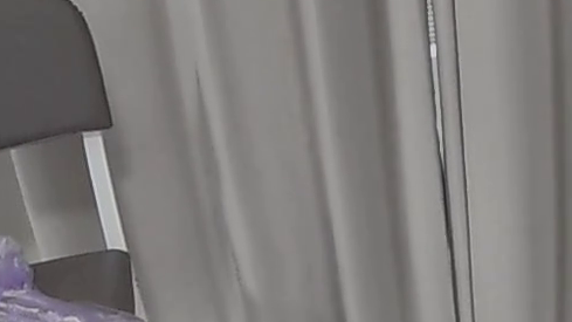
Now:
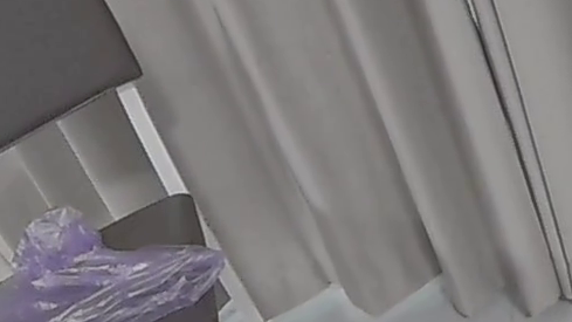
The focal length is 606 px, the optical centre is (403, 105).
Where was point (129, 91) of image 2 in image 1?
[94, 139]
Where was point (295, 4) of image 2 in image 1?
[272, 93]
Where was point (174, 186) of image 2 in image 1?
[115, 241]
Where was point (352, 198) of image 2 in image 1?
[283, 289]
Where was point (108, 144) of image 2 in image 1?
[52, 177]
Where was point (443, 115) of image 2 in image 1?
[389, 231]
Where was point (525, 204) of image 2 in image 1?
out of view
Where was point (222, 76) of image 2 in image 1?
[184, 141]
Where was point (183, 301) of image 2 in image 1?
out of view
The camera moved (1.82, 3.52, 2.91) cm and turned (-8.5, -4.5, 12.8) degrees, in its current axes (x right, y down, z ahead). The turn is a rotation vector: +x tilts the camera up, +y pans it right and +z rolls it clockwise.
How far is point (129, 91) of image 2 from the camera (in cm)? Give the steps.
In image 1: (94, 139)
Lens distortion: too large to triangulate
Depth by eye ≈ 80.0 cm
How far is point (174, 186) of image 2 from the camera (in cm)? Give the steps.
In image 1: (115, 241)
Lens distortion: too large to triangulate
Depth by eye ≈ 84.2 cm
